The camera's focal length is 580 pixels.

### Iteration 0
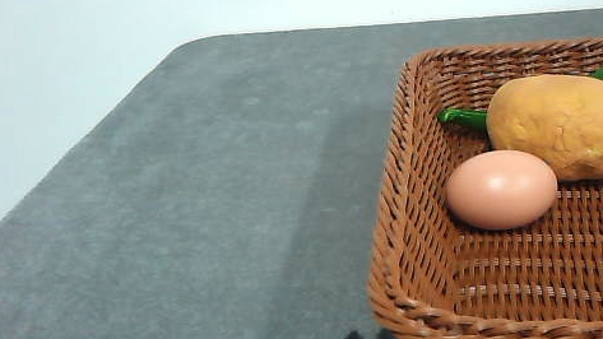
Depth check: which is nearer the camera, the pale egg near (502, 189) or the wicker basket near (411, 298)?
The wicker basket.

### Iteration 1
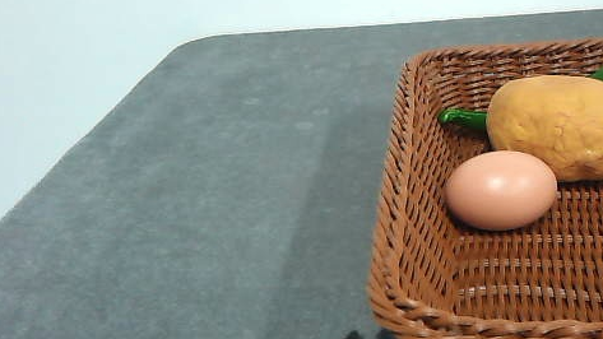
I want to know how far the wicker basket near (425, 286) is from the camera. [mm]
258 millimetres.
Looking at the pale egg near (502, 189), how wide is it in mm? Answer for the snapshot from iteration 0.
60 millimetres.
